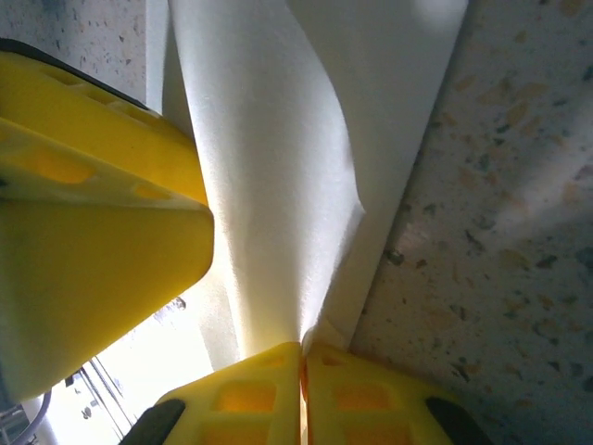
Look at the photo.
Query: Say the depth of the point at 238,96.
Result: 8.6 cm
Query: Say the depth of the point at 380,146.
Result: 6.6 cm
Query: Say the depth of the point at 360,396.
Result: 7.2 cm
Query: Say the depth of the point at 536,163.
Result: 5.2 cm
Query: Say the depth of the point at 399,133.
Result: 6.4 cm
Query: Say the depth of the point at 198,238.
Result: 7.1 cm
